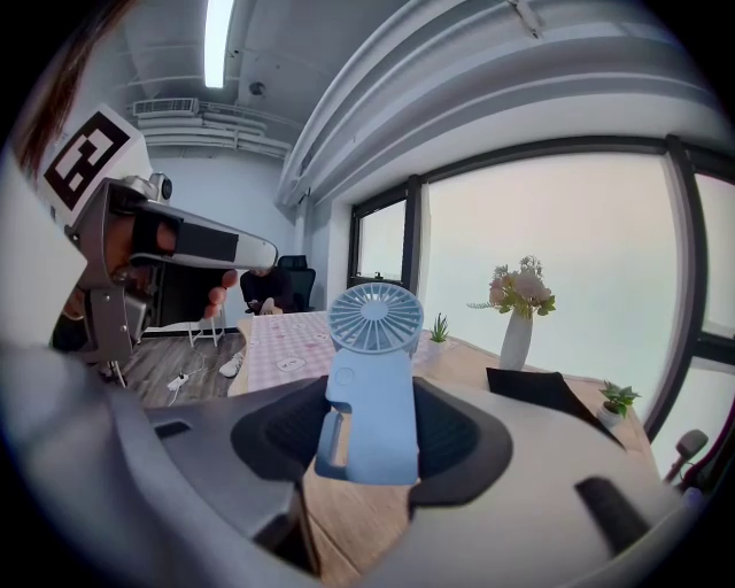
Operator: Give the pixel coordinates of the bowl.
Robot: not found
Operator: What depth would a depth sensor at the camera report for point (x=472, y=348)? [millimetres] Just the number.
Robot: 605
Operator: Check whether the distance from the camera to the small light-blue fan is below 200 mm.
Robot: yes
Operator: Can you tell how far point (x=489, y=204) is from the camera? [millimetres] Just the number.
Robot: 855
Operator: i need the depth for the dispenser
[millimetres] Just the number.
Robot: not in view
